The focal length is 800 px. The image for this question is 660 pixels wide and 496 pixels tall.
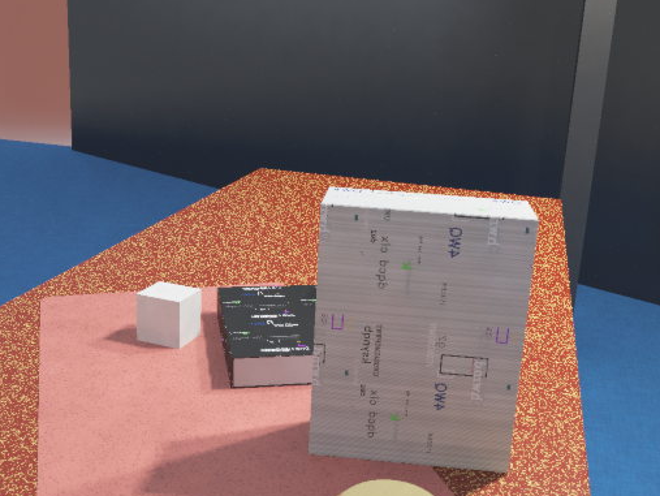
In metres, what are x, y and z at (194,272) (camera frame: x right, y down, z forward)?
(-0.172, 0.031, 1.026)

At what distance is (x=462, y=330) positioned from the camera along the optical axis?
1.921 ft

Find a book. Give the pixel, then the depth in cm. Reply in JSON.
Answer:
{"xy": [267, 335], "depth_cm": 76.9}

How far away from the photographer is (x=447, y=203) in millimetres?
588

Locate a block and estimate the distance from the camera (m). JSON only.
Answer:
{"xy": [168, 314], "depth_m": 0.796}

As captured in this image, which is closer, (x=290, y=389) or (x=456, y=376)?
(x=456, y=376)

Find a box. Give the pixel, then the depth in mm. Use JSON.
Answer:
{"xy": [419, 327], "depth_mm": 588}

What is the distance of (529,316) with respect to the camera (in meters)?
0.935

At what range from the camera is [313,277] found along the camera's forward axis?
1030 millimetres

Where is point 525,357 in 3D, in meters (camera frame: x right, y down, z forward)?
(0.200, 0.112, 0.825)

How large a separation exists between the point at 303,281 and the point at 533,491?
0.476 metres

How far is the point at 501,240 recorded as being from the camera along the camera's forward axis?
56.3 cm

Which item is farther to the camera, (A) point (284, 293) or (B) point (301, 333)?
(A) point (284, 293)

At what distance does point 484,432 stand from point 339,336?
133mm

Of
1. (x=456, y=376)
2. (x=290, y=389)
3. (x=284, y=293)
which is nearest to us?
(x=456, y=376)

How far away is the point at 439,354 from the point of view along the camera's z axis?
593 millimetres

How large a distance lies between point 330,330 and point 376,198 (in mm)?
103

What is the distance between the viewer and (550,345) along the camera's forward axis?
857 millimetres

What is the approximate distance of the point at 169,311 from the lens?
0.795 meters

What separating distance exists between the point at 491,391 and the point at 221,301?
34.6 centimetres
